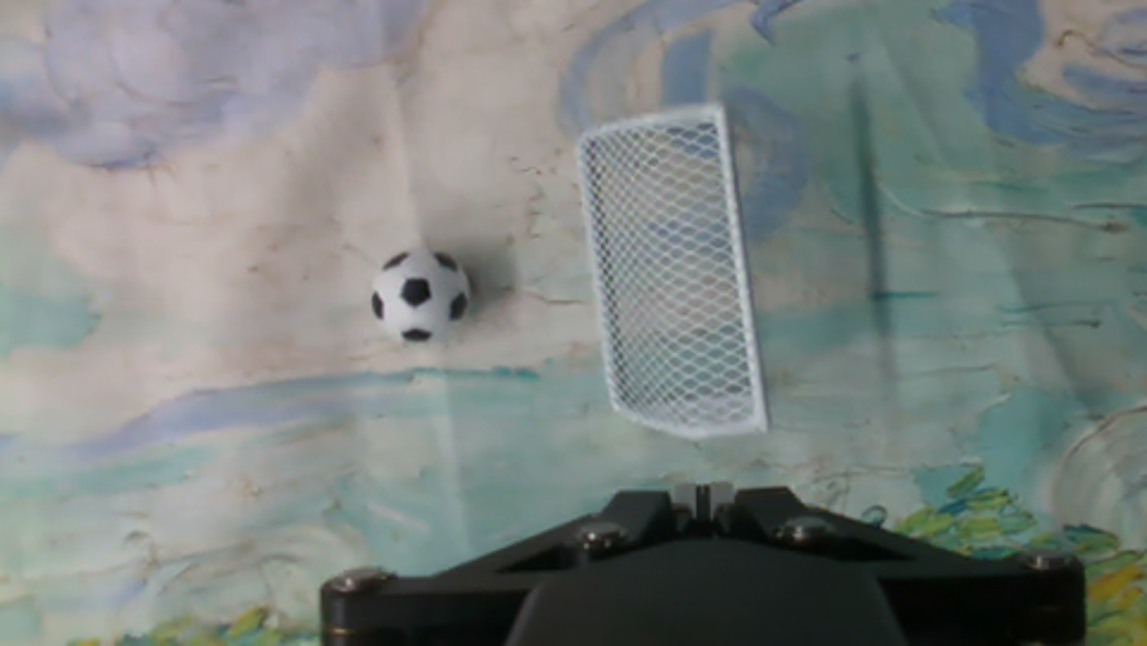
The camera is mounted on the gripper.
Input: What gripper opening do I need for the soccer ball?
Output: approximately 3.3 cm
